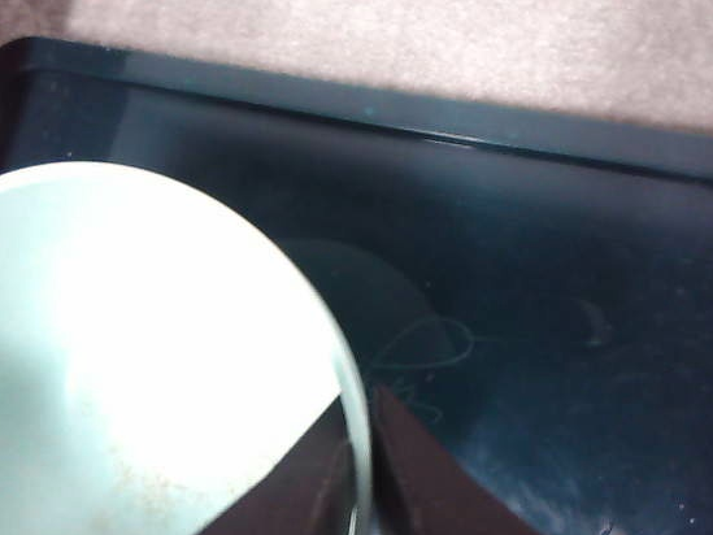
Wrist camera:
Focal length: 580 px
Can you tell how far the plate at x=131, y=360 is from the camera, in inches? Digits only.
5.7
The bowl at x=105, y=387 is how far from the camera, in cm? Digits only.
14.7
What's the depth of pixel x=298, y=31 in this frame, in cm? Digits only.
17.5
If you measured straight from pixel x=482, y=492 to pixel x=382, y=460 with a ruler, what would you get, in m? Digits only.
0.020
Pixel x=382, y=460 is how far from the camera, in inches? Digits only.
3.8
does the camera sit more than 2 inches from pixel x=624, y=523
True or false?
True
